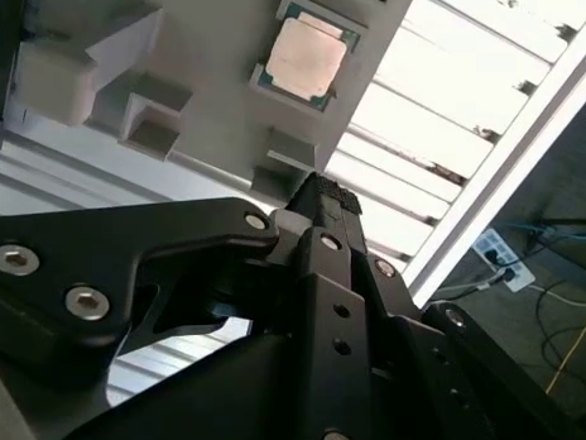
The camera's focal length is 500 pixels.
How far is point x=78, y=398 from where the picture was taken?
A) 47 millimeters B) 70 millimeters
B) 70 millimeters
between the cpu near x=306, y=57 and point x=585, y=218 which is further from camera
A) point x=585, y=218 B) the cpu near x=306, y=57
A) point x=585, y=218
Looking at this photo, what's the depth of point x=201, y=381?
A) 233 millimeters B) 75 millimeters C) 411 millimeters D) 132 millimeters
B) 75 millimeters
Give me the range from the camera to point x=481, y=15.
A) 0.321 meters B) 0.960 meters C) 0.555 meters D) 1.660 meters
A) 0.321 meters
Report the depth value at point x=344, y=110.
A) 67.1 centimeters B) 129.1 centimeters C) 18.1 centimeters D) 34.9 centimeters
D) 34.9 centimeters
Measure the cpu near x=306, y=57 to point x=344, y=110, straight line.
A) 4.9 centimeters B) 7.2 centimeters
A) 4.9 centimeters
